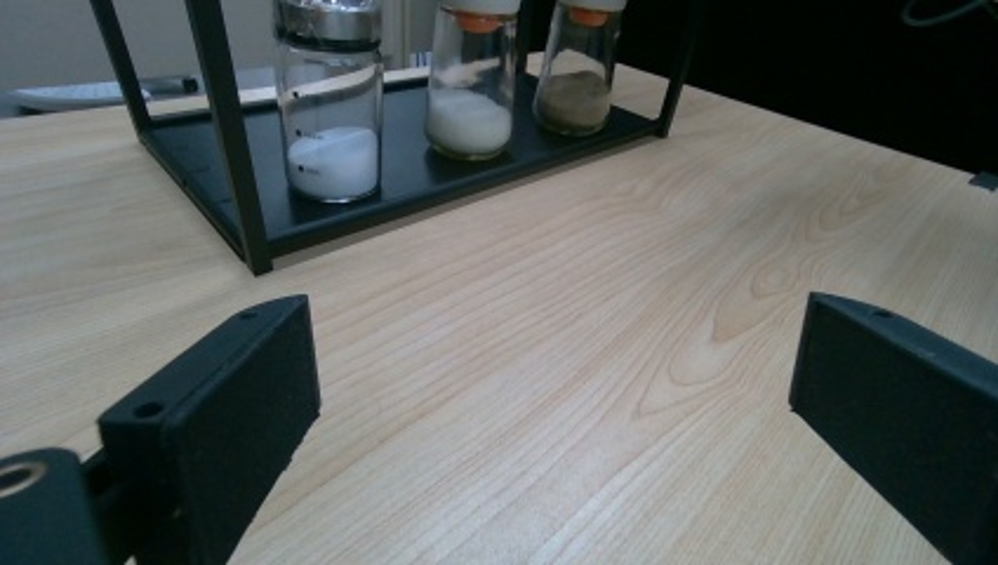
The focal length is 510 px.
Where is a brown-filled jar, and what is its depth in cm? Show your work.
Pixel: (575, 74)
Edge pixels: (545, 61), (613, 70)
Size in the image = sqrt((613 - 545)**2 + (70 - 61)**2) = 69 px
True size ~ 5.6 cm
Distance = focal length * true size / size in the image = 510 * 5.6 / 69 = 41.4 cm
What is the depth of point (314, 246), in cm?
28.4
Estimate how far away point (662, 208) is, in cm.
36.6
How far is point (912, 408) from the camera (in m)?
0.07
